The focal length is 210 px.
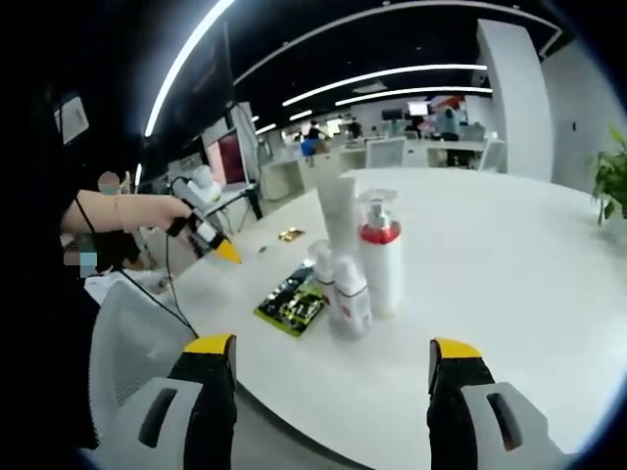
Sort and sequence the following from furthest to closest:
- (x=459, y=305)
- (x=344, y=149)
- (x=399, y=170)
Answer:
(x=344, y=149)
(x=399, y=170)
(x=459, y=305)

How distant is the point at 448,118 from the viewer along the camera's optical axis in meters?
3.207

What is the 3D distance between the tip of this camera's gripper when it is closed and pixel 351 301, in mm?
82

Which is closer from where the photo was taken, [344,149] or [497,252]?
[497,252]

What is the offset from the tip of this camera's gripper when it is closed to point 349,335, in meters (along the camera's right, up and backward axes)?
(0.020, -0.067, -0.123)

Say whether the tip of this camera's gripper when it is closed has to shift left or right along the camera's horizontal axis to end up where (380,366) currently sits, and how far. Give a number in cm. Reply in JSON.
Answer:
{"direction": "right", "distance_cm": 5.2}

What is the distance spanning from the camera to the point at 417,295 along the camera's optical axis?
28.0 centimetres

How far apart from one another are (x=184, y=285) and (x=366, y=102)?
18.196 feet

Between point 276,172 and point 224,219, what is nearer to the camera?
point 224,219

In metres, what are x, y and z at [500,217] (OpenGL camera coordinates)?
(0.464, 0.065, -0.399)

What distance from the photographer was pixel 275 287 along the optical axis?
375 millimetres

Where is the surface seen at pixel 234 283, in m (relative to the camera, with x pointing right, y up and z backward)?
(-0.200, -0.090, -0.414)

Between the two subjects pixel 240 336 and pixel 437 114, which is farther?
pixel 437 114

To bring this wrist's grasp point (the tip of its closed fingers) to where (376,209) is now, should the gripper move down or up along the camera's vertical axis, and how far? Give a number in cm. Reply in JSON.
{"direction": "up", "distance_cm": 9.0}

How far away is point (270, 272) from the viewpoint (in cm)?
42.4

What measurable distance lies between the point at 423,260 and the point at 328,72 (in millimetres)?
4987

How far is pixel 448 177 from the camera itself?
30.40 inches

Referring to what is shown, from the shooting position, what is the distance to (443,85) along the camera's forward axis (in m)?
3.279

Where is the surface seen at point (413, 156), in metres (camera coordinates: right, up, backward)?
(1.000, 0.979, -2.038)

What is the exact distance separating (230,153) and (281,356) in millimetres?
757

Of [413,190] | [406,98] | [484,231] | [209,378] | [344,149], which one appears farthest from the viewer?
[406,98]

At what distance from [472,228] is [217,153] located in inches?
38.33

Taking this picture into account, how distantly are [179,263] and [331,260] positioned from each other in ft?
5.950

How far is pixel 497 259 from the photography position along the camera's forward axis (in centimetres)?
28.4

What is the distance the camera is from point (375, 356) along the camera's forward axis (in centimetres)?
21.3

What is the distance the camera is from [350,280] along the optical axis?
0.201 m

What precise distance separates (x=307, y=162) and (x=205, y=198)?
281.1 centimetres
